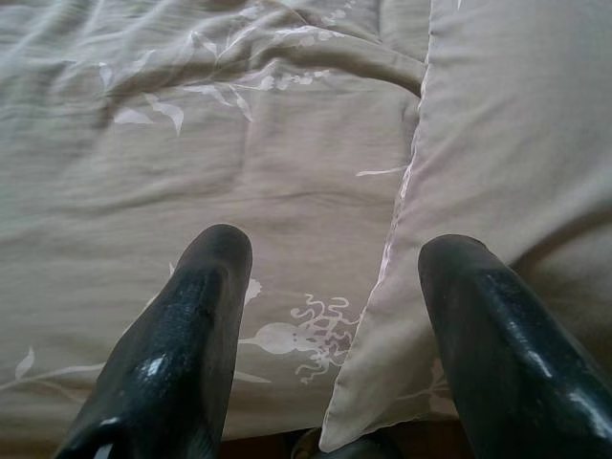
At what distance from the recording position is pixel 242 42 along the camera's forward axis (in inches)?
14.09

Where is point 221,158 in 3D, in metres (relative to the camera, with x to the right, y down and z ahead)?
(-0.074, -0.057, 0.321)

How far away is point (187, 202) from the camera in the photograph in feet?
1.004

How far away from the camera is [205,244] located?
0.092 m

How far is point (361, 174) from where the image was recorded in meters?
0.322

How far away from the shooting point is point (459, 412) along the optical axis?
83 millimetres

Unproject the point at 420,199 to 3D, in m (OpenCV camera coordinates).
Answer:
(0.069, -0.018, 0.246)

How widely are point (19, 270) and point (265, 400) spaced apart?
0.200 metres

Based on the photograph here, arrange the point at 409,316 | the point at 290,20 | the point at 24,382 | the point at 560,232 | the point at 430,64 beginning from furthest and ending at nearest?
the point at 290,20
the point at 430,64
the point at 24,382
the point at 409,316
the point at 560,232

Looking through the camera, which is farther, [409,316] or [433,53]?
[433,53]

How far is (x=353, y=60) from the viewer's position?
358 mm

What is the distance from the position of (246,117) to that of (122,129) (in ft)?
0.338

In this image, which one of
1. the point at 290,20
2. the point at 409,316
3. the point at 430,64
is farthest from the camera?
the point at 290,20

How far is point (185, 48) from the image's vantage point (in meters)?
0.352

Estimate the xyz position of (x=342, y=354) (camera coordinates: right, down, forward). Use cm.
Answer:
(2.3, 9.1, 28.0)

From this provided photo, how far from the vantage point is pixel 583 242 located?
18.8 centimetres

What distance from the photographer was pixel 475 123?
239 mm

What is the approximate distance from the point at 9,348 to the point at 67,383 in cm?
4.7

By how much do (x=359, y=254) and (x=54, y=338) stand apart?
22.4cm

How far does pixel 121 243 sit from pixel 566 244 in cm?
28.5

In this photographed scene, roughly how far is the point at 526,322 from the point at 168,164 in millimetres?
301

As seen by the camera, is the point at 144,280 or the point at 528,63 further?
the point at 144,280

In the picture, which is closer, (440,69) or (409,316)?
(409,316)
